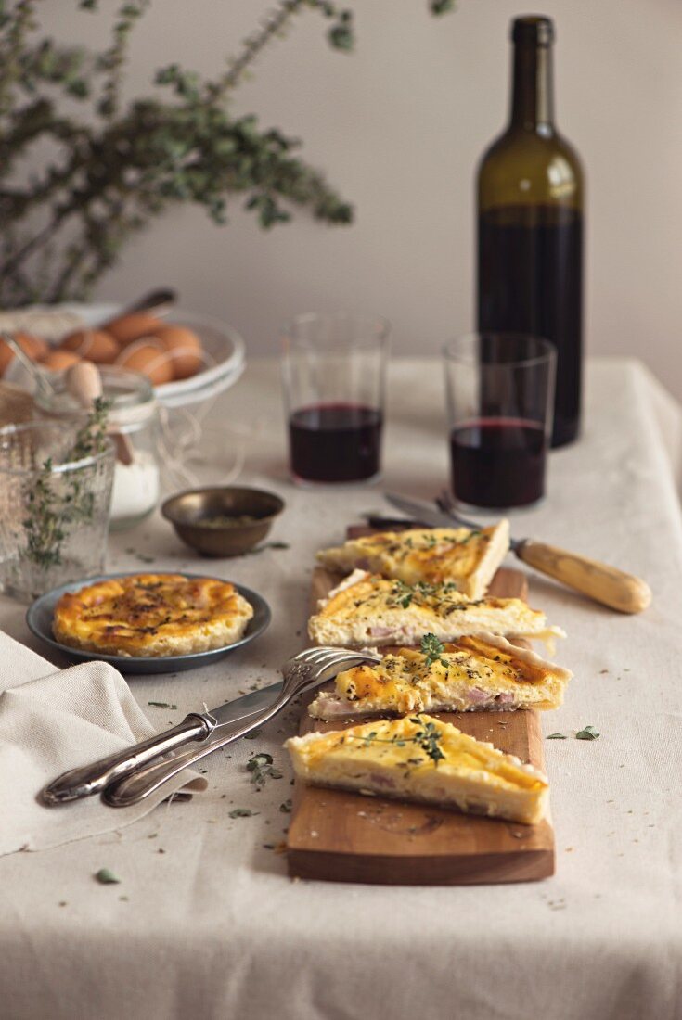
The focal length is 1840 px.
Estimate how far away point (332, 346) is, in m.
1.32
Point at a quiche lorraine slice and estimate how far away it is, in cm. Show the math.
Pixel: (445, 681)
Edges: (311, 703), (568, 670)
Apparent size = sqrt((568 - 311)^2 + (703 - 670)^2) = 259 px
True size ≈ 13.0 cm
Depth = focal length * true size / apparent size = 1840 * 13.0 / 259 = 92.4 cm
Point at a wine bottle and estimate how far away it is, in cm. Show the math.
Pixel: (533, 224)
Edges: (521, 19), (555, 445)
Apparent size = sqrt((555 - 521)^2 + (445 - 19)^2) = 427 px
True size ≈ 30.7 cm
Depth = focal length * true size / apparent size = 1840 * 30.7 / 427 = 132.3 cm
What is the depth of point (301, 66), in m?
1.73
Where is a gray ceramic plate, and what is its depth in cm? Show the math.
Pixel: (141, 663)
Edges: (29, 629), (262, 632)
Apparent size = sqrt((262 - 29)^2 + (632 - 629)^2) = 233 px
True size ≈ 12.9 cm
Depth = focal length * true size / apparent size = 1840 * 12.9 / 233 = 101.9 cm
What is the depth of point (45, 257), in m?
1.78
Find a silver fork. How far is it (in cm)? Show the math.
Pixel: (231, 732)
Edges: (106, 803), (374, 652)
Apparent size = sqrt((374 - 106)^2 + (803 - 652)^2) = 308 px
True size ≈ 15.4 cm
Depth = focal length * true size / apparent size = 1840 * 15.4 / 308 = 92.0 cm
